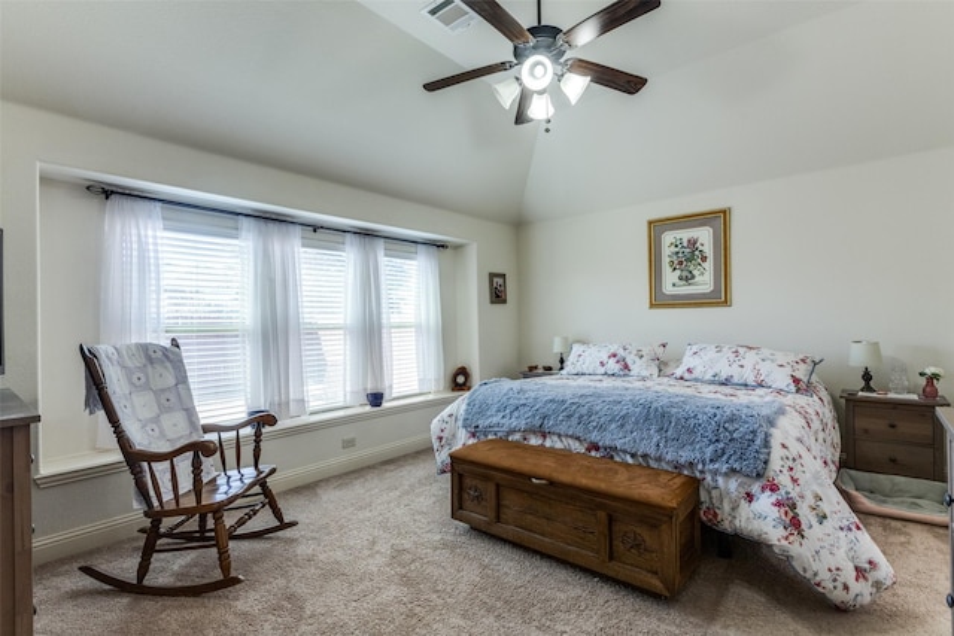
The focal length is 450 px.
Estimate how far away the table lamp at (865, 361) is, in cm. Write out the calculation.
Edge pixels: (865, 339), (865, 392)
Physical span ~ 35.4 cm
Apparent span = 392 - 339 = 53 px
Distance = focal length * physical span / apparent span = 450 * 35.4 / 53 = 300.6 cm
